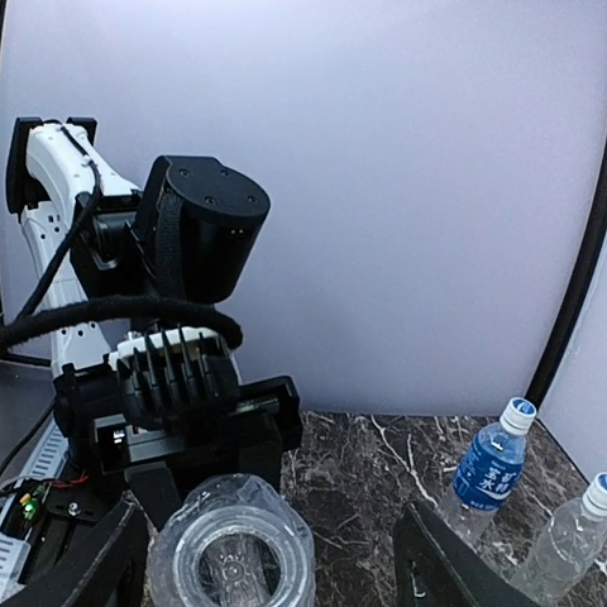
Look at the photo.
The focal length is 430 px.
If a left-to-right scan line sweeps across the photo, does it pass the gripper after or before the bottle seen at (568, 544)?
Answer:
Before.
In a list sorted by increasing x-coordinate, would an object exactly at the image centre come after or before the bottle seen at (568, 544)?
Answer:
Before.
